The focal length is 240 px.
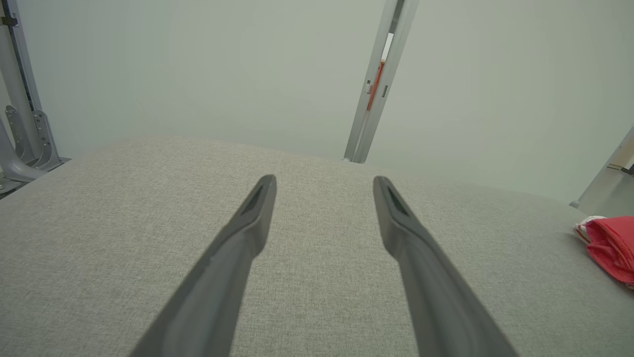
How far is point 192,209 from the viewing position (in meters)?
0.285

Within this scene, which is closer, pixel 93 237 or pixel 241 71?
pixel 93 237

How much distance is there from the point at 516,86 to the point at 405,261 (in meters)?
0.941

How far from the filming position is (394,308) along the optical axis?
228 mm

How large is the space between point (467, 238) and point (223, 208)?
1.095 ft

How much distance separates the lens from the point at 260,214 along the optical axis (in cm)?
8.5

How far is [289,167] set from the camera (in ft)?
1.387

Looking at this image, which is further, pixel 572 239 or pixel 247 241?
pixel 572 239

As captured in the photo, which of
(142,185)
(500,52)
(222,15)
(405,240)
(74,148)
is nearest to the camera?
(405,240)

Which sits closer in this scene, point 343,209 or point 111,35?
point 343,209

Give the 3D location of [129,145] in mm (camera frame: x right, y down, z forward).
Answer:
(-323, -44, 408)

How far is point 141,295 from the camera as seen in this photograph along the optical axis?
0.637 ft

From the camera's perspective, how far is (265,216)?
0.088 metres

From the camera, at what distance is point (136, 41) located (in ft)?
2.119

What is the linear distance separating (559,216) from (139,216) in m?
0.739

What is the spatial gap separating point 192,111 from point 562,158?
131.6cm

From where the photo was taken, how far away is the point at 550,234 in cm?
40.1

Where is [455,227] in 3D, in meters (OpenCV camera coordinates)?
(0.206, 0.084, 0.355)

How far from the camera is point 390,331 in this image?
210mm

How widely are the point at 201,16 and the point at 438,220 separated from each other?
73.5 centimetres

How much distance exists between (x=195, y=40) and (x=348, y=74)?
436 millimetres

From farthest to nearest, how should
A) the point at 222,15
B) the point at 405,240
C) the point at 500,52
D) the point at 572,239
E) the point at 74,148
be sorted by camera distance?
the point at 74,148 > the point at 500,52 > the point at 222,15 > the point at 572,239 > the point at 405,240

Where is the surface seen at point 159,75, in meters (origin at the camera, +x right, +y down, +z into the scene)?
(-0.457, -0.277, 0.690)
